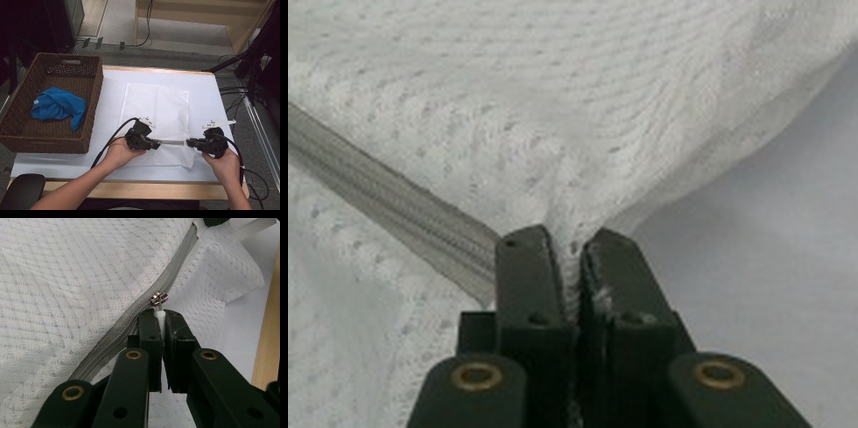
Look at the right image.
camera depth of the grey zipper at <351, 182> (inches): 5.0
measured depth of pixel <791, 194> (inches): 6.2
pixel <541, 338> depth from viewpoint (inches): 2.9
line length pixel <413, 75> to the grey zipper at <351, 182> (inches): 1.0
